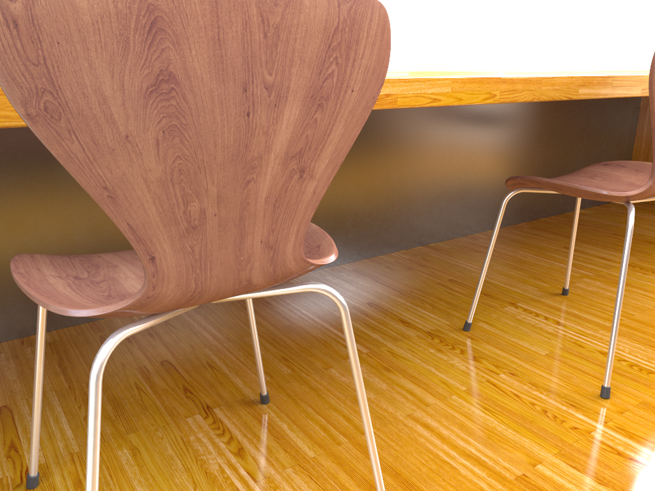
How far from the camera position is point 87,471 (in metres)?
0.56

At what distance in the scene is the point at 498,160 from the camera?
85.9 inches

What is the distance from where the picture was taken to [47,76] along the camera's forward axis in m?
0.44

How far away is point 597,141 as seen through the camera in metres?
2.53

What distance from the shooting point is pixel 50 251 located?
4.41 feet

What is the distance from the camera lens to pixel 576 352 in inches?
51.0

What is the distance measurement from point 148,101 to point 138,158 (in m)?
0.05

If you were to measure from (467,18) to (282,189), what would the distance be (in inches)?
80.3

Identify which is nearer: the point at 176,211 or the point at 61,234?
the point at 176,211

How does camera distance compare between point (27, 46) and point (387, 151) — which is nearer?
point (27, 46)

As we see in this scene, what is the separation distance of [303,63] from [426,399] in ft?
2.51

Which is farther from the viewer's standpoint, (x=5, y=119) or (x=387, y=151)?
(x=387, y=151)

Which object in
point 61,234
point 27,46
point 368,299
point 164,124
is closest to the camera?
point 27,46

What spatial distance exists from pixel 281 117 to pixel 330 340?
34.0 inches

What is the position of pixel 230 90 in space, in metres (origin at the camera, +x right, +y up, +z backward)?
(-0.09, 0.14, -0.52)

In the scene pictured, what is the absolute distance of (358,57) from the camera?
0.60 meters

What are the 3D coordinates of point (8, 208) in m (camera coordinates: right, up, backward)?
(-0.71, 0.08, -1.27)

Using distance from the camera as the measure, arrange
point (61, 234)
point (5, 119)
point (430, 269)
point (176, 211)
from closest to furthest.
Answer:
point (176, 211) → point (5, 119) → point (61, 234) → point (430, 269)

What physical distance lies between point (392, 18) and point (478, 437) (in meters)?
4.99

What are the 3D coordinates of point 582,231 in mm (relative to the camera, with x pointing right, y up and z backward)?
(1009, 54, -2246)

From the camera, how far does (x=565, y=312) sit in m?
1.50

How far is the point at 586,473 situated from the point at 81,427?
34.1 inches

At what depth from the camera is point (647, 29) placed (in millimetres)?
3679
